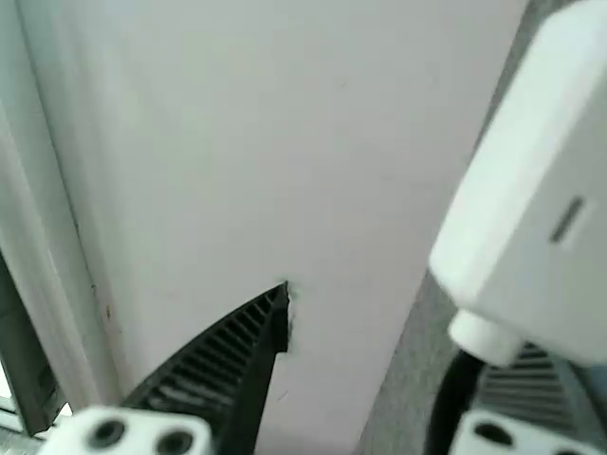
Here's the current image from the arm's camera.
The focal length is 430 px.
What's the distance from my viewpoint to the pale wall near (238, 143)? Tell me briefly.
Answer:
0.257 meters.
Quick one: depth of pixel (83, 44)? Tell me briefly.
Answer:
It's 0.237 meters away.
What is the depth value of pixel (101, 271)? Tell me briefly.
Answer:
Depth: 0.341 meters.
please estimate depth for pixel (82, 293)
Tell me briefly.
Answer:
Close to 0.324 meters.
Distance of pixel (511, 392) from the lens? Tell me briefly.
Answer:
Roughly 0.082 meters.
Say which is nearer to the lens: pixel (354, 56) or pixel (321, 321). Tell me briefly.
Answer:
The nearer one is pixel (354, 56).
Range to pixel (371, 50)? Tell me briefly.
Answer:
Somewhere near 0.212 meters.
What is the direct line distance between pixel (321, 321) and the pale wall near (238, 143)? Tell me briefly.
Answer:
Close to 0.156 meters.
